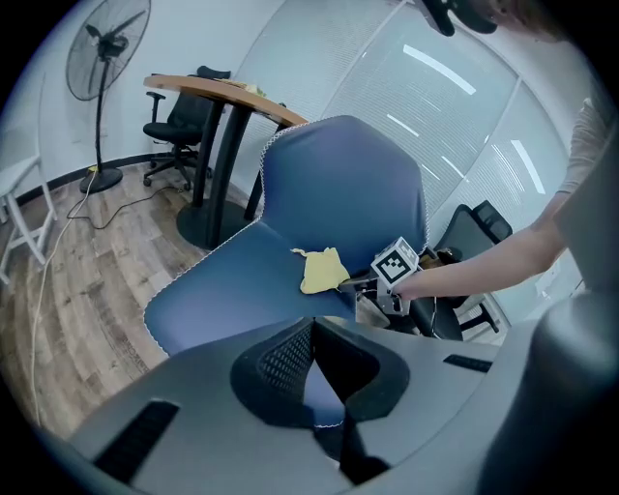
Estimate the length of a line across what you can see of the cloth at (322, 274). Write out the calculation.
True span ≈ 10.8 cm
Endpoints: (318, 252), (326, 290)
Span in the image = √((326 - 318)² + (290 - 252)²) = 39 px
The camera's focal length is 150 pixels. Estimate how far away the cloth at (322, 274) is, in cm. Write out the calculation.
Distance = focal length · true span / span in the image = 150 · 10.8 / 39 = 41.5 cm
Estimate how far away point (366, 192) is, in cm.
33.3
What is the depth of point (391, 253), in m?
0.264
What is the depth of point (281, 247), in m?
0.400
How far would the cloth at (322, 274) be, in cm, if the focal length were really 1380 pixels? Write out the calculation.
Distance = focal length · true span / span in the image = 1380 · 10.8 / 39 = 382.2 cm
